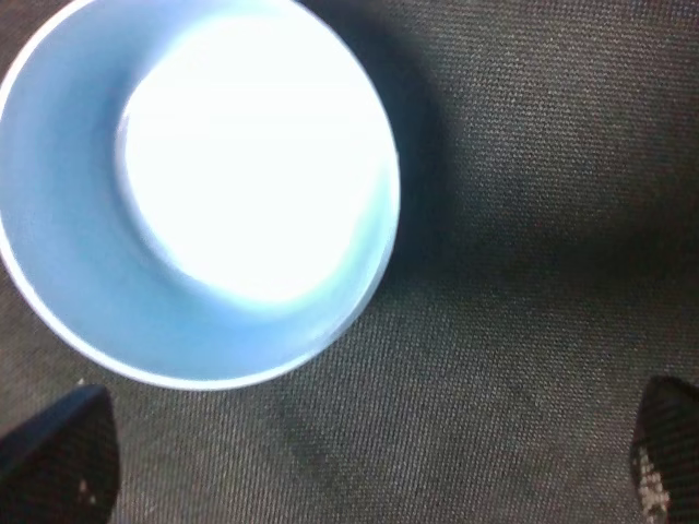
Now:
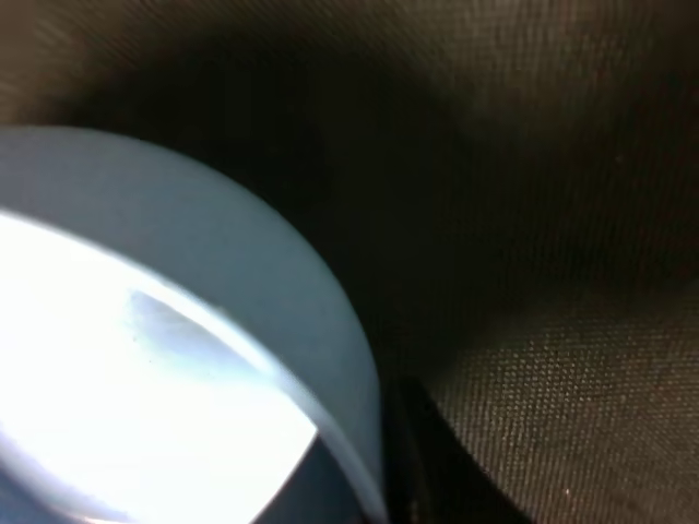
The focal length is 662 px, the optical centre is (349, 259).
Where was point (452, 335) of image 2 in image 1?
[419, 230]
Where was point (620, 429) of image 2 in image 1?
[528, 323]
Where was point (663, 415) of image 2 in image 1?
[558, 315]
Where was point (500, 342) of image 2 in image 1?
[451, 240]
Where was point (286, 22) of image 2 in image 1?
out of view
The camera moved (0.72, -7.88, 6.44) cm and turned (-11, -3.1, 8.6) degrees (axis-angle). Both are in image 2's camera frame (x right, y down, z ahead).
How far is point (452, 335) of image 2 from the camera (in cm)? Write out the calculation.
Match in image 1: (419, 230)
Lens distortion: small
Without the rotation = (419, 230) rotated by (11, 3.1, -8.6) degrees = (443, 86)
Disparity in y = 86 - 335 = -249 px
Pixels from centre = 86 - 259 = -173 px
Depth = (focal length · move down - pixels from centre · move ahead) / disparity = (662 · (-7.88) - (-173) · 6.44) / (-249) = (-5216.56 - (-1114.12)) / (-249) = -4102.44 / (-249) = 16.5 cm
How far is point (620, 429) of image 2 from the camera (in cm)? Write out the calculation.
Match in image 1: (528, 323)
Lens distortion: small
Without the rotation = (528, 323) rotated by (11, 3.1, -8.6) degrees = (566, 165)
Disparity in y = 165 - 429 = -264 px
Pixels from centre = 165 - 259 = -94 px
Depth = (focal length · move down - pixels from centre · move ahead) / disparity = (662 · (-7.88) - (-94) · 6.44) / (-264) = (-5216.56 - (-605.36)) / (-264) = -4611.2 / (-264) = 17.5 cm
